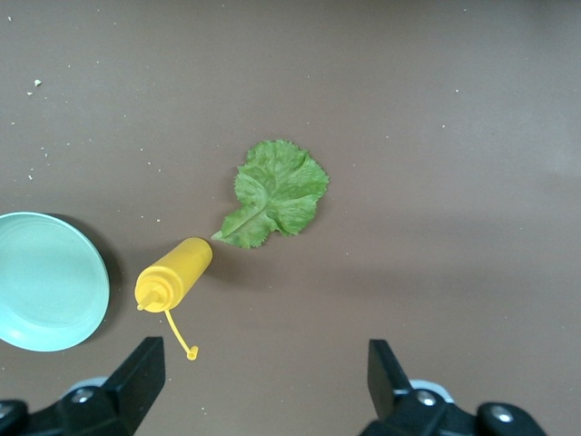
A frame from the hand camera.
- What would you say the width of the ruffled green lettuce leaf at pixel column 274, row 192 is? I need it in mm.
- 107 mm
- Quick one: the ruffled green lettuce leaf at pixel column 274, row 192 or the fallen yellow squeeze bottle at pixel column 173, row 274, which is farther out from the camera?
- the ruffled green lettuce leaf
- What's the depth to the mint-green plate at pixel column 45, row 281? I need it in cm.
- 49.3 cm
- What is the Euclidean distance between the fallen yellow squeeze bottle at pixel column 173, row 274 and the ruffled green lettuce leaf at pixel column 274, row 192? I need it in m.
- 0.172 m
